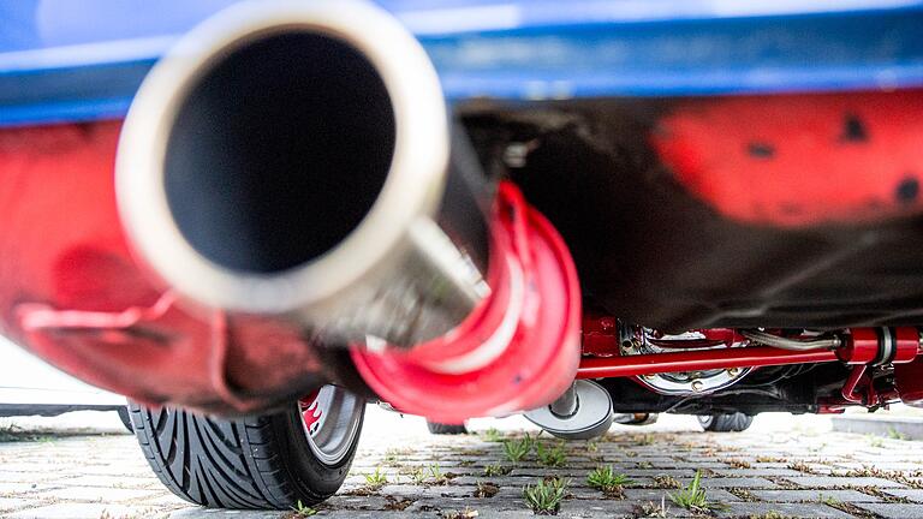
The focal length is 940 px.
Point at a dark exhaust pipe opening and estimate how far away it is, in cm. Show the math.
Position in the image: (279, 153)
Edge pixels: (202, 254), (356, 52)
Apparent size = √((356 - 202)² + (254 - 52)²) = 254 px
Actual size ≈ 9.0 cm
Depth = focal length · actual size / apparent size = 940 · 9.0 / 254 = 33.3 cm
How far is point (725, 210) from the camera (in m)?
0.34
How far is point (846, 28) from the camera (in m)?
0.33
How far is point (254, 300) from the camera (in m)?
0.29
